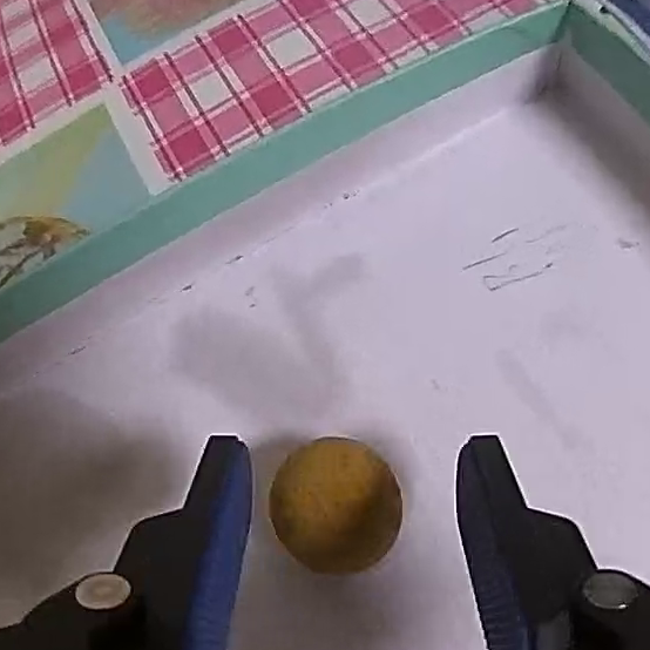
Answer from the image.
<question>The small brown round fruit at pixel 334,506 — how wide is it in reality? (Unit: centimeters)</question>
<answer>It's about 2.6 centimeters across.</answer>
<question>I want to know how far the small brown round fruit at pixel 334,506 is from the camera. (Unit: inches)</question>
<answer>Maybe 5.1 inches.</answer>
